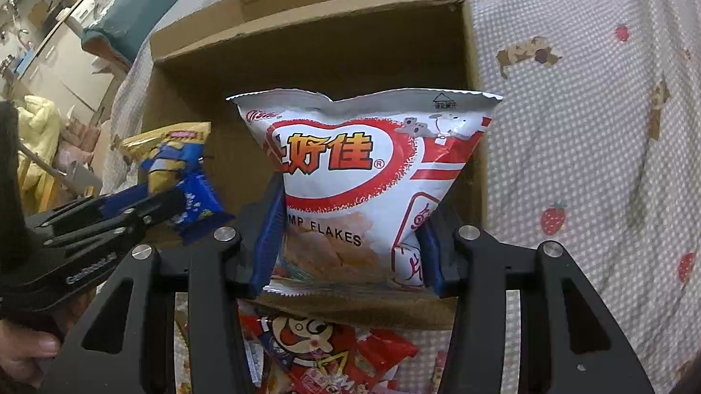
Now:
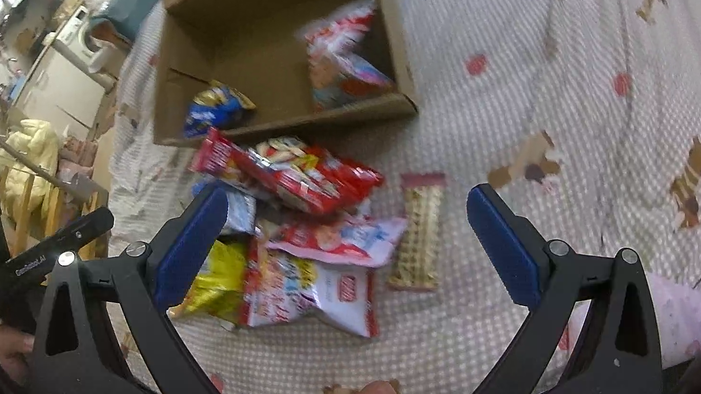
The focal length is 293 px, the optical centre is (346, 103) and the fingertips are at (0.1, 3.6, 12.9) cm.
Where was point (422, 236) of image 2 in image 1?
out of view
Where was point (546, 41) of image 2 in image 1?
[634, 202]
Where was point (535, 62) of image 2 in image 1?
[616, 230]
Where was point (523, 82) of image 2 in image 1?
[599, 257]
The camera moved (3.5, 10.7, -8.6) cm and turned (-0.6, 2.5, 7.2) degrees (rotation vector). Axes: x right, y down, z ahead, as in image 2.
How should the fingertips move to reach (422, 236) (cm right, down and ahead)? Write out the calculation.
In image 1: out of view, so can't triangulate
Depth by eye ≈ 20.1 cm
Right of the camera ≈ 5.7 cm
Down from the camera ≈ 10.1 cm
From the fingertips = (right, down, depth) - fingertips = (5.7, 10.1, 20.1) - (0.1, 3.6, 12.9) = (5.6, 6.5, 7.2) cm
Between the fingers? no
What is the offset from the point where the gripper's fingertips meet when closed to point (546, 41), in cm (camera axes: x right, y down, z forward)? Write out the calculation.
In image 1: (634, 202)
Lens distortion: too large to triangulate
Depth by eye ≈ 23.4 cm
Right of the camera ≈ 19.7 cm
Down from the camera ≈ -6.1 cm
From the fingertips = (right, down, depth) - fingertips = (19.7, -6.1, 23.4) - (0.1, 3.6, 12.9) = (19.6, -9.7, 10.5) cm
Between the fingers? no
